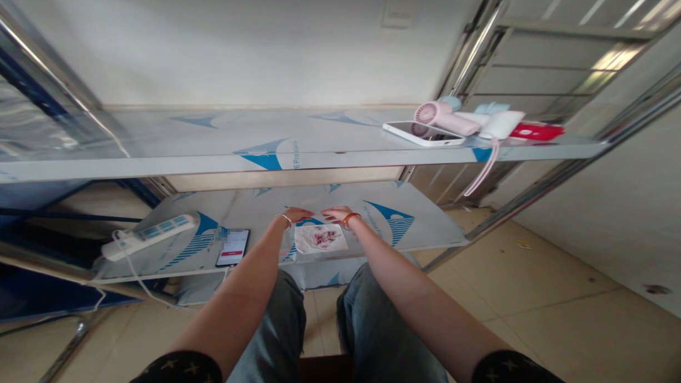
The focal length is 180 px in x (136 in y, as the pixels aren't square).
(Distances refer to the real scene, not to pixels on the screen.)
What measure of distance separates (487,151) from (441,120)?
0.411ft

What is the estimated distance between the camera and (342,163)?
0.875ft

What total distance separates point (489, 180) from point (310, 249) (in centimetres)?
154.8

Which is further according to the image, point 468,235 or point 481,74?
point 481,74

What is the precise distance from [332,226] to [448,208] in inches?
48.41

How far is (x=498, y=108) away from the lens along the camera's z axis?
0.377 m

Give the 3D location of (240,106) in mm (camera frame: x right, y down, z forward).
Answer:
(-338, -383, 570)

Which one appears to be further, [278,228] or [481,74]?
[481,74]

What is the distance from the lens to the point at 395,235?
25.30 inches

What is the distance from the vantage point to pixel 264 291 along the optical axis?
23.6 cm

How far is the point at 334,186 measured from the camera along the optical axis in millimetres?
908

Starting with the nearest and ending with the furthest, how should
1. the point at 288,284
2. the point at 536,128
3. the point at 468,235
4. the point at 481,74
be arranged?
the point at 288,284, the point at 536,128, the point at 468,235, the point at 481,74

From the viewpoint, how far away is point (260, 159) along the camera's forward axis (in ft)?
0.763

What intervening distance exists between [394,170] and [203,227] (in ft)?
3.200

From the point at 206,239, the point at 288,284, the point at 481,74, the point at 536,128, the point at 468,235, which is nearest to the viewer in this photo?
the point at 288,284

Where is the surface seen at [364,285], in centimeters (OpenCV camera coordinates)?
(4.2, 22.7, 32.2)

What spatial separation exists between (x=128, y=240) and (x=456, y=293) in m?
1.361

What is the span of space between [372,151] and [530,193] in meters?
0.473

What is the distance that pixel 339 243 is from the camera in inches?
23.84

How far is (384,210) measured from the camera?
0.761m

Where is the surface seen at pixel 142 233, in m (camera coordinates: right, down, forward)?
(-0.643, 0.182, 0.504)

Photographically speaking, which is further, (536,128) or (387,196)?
(387,196)

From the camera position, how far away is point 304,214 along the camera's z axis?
0.477 m
